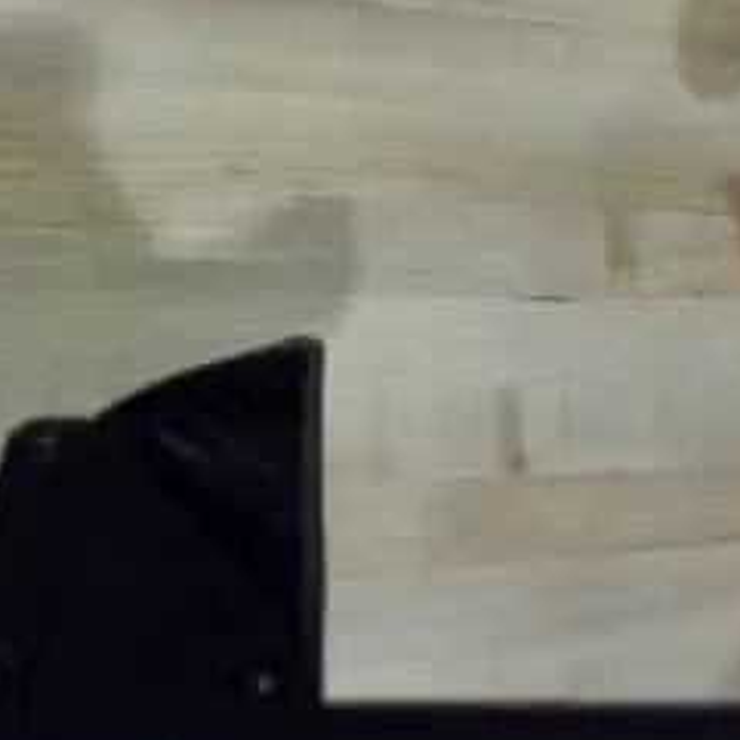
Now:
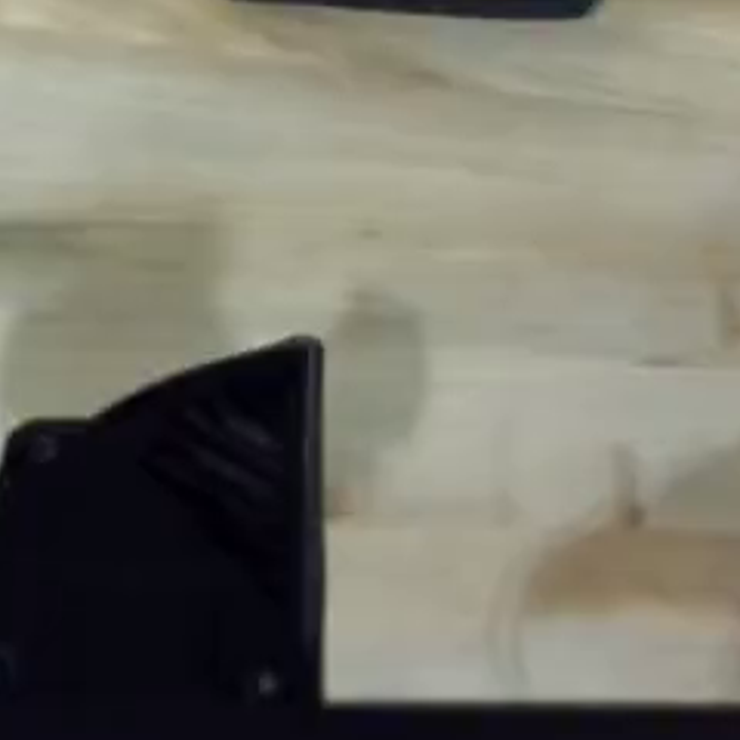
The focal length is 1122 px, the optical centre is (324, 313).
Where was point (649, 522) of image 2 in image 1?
[533, 468]
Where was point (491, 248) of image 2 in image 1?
[372, 182]
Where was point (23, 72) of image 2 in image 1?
out of view
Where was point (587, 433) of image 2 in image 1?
[474, 376]
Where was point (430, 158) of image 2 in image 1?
[302, 83]
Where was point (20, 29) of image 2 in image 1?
out of view
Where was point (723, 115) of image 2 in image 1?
[617, 27]
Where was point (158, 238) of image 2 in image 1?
out of view
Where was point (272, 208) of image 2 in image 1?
[126, 145]
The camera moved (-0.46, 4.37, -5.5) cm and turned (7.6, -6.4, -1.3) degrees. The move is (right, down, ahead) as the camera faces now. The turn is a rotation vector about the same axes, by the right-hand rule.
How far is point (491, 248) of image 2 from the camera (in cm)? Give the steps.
Match in image 1: (372, 182)
Lens distortion: small
Corrected for the turn = (372, 182) rotated by (-7.6, 6.4, 1.3) degrees = (499, 333)
Parallax in y = 333 - 248 = 85 px
Pixels from centre = 333 - 313 = 20 px
Depth = (focal length * move down - pixels from centre * move ahead) / parallax = (1122 * 4.37 - 20 * (-5.5)) / 85 = (4903.14 - (-110)) / 85 = 5013.14 / 85 = 59.0 cm
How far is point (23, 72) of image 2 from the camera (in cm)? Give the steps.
Match in image 1: out of view, so can't triangulate
Depth by eye: about 53.3 cm
